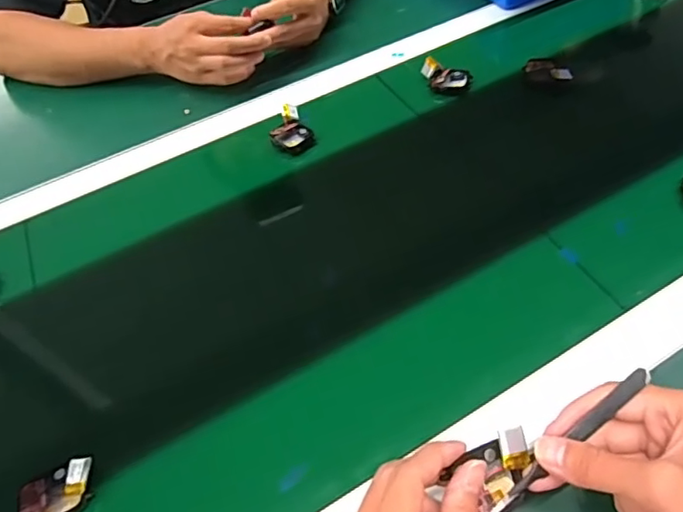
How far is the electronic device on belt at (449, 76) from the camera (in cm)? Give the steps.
Opposite edges: (421, 69), (470, 87)
Real size ≈ 6.1 cm
Size in pixels = √((470 - 421)² + (87 - 69)²) = 52 px
Focal length ≈ 550 px
Distance from the camera = focal length × real size / size in pixels = 550 × 6.1 / 52 = 64.5 cm
